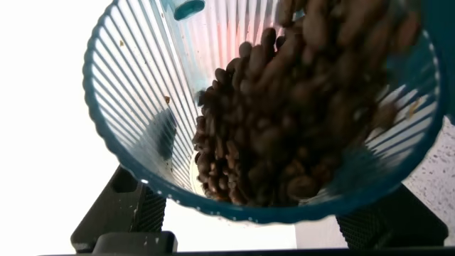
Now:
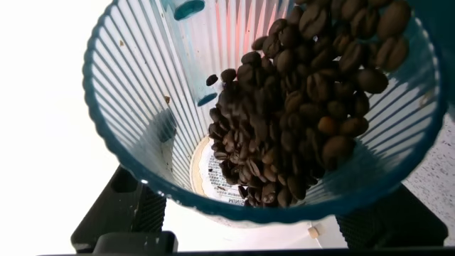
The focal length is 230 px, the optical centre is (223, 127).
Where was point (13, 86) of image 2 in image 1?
out of view
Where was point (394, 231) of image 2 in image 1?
on the gripper
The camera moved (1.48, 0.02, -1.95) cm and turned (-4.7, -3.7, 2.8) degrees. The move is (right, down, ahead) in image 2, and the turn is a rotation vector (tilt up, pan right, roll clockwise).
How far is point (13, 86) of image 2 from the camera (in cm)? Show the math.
Match in image 1: out of view, so can't triangulate
Depth by eye ≈ 36.5 cm
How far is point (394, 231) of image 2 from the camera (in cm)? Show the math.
Match in image 1: it moves with the camera, so can't triangulate
Depth by eye ≈ 6.8 cm
